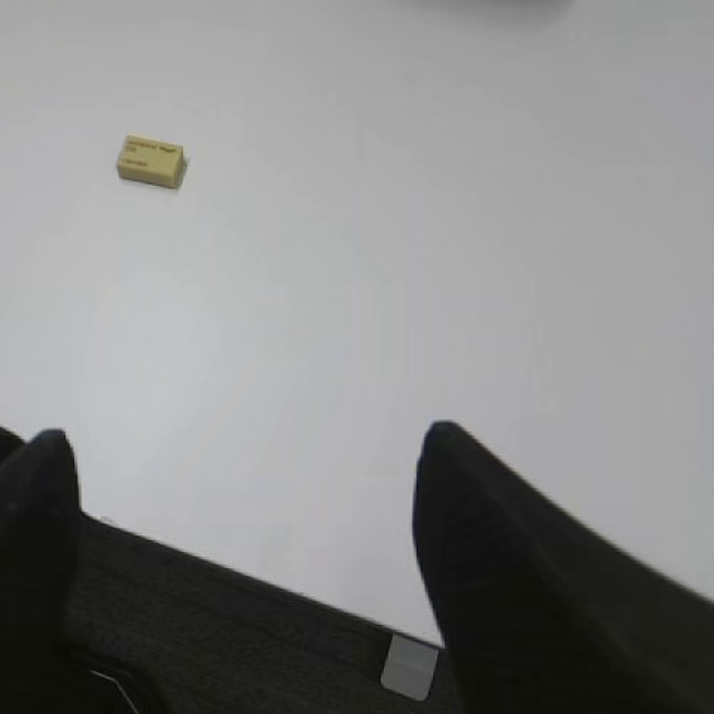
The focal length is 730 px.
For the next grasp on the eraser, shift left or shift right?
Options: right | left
left
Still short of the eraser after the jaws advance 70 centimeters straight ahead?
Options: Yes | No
No
